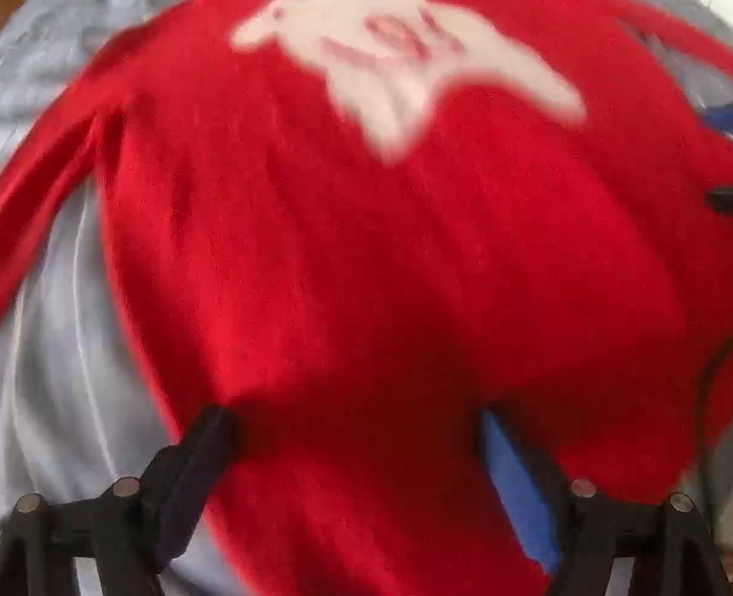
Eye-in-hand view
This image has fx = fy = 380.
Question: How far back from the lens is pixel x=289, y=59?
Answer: 0.169 m

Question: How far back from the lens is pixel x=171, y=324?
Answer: 0.120 m

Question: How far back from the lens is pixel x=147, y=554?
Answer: 0.050 m

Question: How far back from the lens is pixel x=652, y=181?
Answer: 0.128 m

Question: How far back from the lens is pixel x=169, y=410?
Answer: 0.108 m

